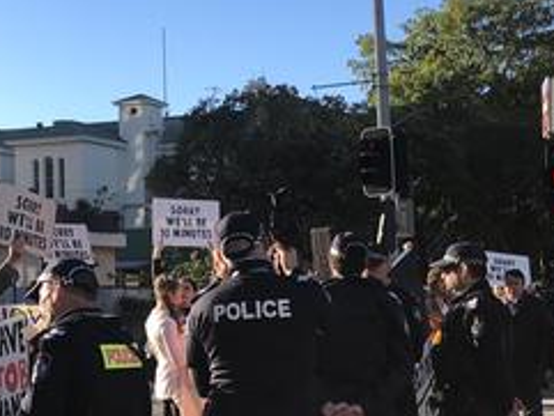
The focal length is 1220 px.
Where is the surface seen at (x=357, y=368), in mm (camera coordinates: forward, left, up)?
(6502, -426, -856)

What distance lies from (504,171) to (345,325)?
31157 millimetres

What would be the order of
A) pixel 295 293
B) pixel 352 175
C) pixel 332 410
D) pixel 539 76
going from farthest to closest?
pixel 539 76
pixel 352 175
pixel 332 410
pixel 295 293

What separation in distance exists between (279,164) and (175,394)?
25.1m

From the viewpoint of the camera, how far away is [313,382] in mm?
5121

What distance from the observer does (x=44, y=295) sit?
4890 millimetres

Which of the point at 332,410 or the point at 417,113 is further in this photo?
the point at 417,113

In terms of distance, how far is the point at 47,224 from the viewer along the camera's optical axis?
10381mm

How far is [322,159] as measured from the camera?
34485 millimetres

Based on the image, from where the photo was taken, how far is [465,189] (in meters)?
36.0

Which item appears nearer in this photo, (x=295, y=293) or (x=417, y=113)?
(x=295, y=293)

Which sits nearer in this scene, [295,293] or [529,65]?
[295,293]

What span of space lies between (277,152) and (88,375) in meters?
30.1

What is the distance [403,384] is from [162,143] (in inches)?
2840

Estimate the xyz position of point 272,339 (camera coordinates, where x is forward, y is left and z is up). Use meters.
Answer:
(4.94, 0.02, -0.53)

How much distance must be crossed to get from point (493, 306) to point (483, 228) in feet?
102

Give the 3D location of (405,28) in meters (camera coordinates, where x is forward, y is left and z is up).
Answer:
(45.85, -4.71, 6.59)

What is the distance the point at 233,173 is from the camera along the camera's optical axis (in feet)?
114

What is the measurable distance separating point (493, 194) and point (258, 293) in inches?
1304

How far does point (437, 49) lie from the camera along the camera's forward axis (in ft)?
141

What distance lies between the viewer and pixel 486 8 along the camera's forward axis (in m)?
43.1

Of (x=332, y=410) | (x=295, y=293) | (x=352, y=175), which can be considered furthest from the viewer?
(x=352, y=175)

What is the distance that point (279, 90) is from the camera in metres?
36.0
